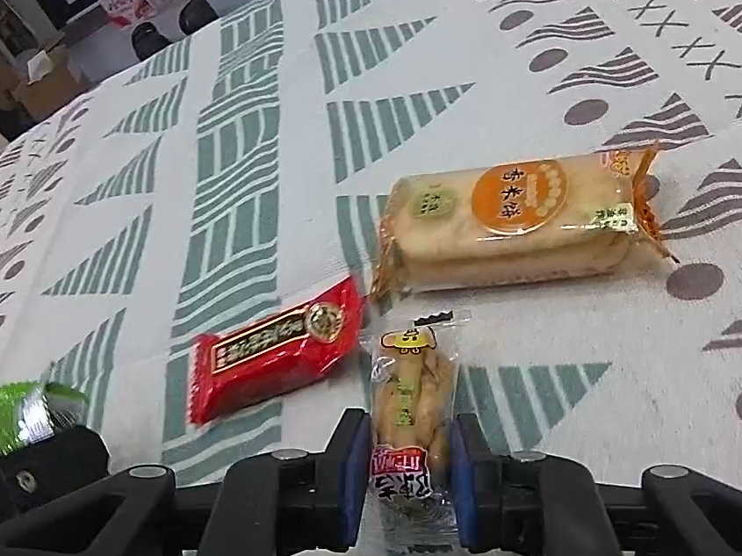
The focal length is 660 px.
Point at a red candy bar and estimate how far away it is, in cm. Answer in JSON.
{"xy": [298, 345], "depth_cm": 20.3}
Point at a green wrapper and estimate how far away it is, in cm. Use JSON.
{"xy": [15, 416], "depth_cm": 16.6}
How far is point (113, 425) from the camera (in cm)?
23.3
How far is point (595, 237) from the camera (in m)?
0.181
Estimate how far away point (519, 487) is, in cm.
9.5
